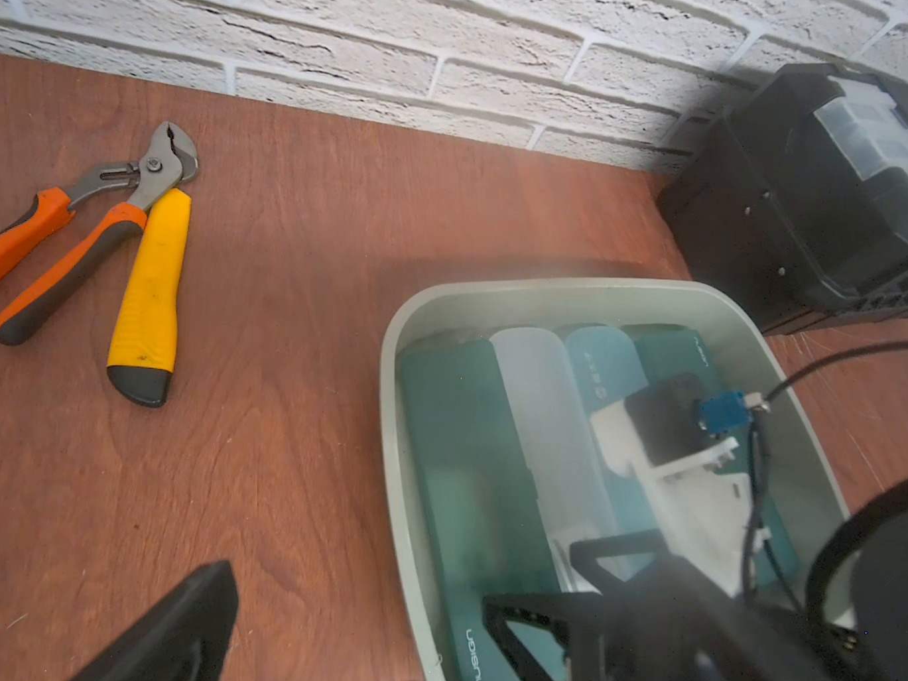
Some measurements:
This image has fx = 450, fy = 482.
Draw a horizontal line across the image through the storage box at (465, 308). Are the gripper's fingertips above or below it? below
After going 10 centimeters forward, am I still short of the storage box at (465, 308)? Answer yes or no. yes
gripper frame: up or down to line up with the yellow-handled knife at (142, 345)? down
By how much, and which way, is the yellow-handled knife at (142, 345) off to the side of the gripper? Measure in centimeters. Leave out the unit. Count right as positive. -18.8
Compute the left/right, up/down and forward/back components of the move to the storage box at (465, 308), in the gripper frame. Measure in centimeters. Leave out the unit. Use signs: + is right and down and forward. +1.4, +5.4, +23.5
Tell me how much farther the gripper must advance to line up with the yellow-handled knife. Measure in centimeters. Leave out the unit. 17.7
